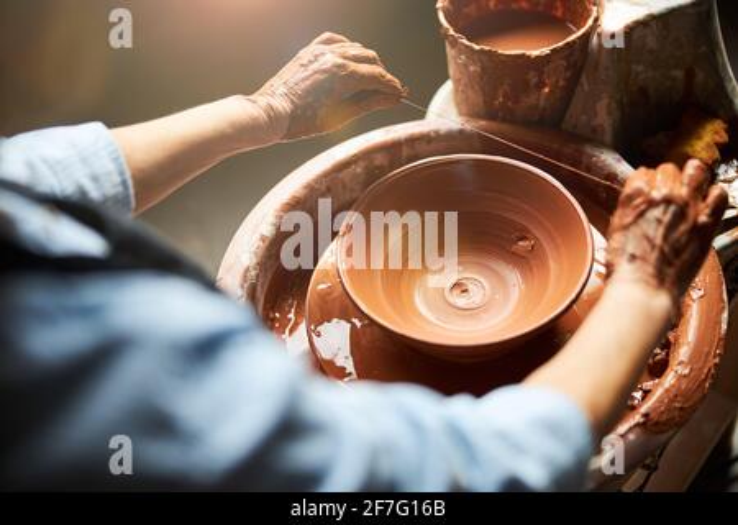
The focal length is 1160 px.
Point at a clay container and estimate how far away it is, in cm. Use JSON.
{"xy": [486, 256], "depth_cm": 120.5}
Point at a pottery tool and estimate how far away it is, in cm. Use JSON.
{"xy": [505, 141], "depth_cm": 128.0}
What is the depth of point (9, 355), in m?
0.746
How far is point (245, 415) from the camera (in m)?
0.784
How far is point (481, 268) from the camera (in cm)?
120.0
